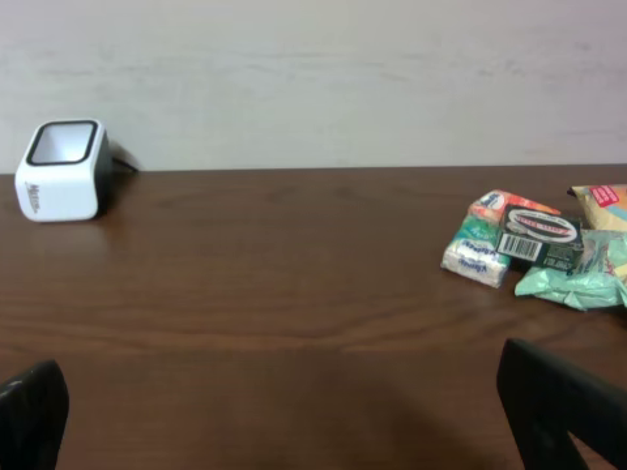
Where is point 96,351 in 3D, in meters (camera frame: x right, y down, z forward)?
(-0.165, 0.089, 0.306)

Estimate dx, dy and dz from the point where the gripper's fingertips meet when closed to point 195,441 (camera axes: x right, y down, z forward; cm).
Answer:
(-6.2, 9.2, 15.8)

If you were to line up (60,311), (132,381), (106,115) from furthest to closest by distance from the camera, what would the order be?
1. (106,115)
2. (60,311)
3. (132,381)

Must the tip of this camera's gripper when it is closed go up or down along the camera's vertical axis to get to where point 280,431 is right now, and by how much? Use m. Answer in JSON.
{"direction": "down", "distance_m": 0.088}

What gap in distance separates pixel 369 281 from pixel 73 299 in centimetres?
26.6

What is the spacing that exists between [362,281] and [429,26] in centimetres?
33.7

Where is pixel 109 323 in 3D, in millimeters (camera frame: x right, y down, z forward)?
(-168, 73, 333)

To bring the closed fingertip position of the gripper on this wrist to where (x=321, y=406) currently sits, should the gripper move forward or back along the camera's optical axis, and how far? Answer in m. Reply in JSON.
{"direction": "forward", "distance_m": 0.186}

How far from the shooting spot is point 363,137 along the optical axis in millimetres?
593

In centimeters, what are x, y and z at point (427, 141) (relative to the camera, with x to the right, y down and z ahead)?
(15.6, -12.9, 60.5)

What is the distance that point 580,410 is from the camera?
0.076 meters

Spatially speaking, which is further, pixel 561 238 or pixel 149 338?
pixel 561 238

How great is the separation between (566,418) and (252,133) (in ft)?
1.779

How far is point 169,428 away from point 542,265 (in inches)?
12.89

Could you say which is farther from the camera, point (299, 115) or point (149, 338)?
point (299, 115)

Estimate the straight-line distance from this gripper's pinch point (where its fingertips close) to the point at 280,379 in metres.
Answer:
0.213

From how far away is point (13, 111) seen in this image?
1.746 ft

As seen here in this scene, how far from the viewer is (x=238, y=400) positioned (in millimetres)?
280

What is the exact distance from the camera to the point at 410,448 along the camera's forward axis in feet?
0.850

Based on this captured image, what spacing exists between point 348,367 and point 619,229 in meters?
0.303

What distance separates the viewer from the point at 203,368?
0.984 feet

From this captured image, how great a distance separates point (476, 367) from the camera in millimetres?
316

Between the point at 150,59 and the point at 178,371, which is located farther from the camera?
the point at 150,59

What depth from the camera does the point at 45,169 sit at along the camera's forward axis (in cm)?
43.7

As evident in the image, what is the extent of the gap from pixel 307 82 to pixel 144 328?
37.1 cm

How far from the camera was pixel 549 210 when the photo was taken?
1.467ft

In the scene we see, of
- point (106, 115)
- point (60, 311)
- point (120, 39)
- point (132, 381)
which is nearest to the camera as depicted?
point (132, 381)
